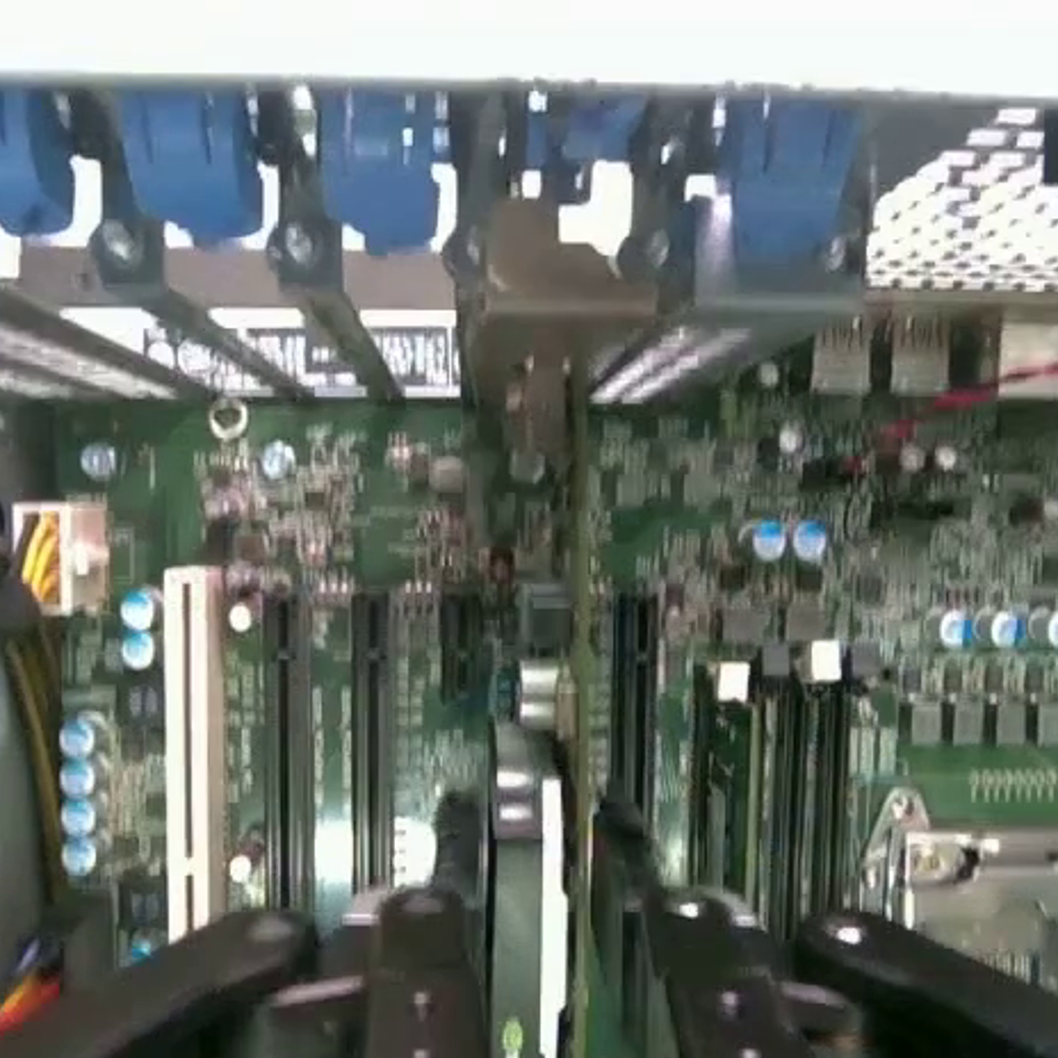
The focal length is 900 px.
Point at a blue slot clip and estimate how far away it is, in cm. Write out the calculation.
Pixel: (372, 160)
Opposite edges: (320, 172), (432, 172)
Size in the image = 432 - 320 = 112 px
Physical size ≈ 1.1 cm
Depth = focal length × physical size / size in the image = 900 × 1.1 / 112 = 8.8 cm
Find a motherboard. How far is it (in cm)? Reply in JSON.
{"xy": [954, 548], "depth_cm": 21.6}
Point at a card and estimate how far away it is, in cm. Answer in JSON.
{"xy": [552, 687], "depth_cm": 15.2}
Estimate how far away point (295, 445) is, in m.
0.211
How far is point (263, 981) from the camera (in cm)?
9.2
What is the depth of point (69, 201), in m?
0.096
